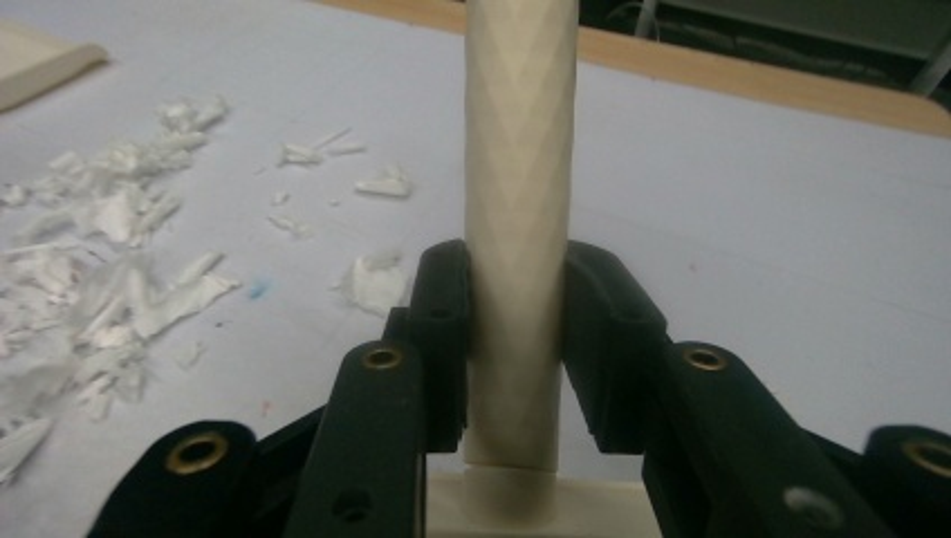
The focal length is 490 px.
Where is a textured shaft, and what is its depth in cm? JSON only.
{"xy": [516, 308], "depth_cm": 9.0}
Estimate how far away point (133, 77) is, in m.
0.35
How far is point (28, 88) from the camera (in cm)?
32.5
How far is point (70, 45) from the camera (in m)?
0.37
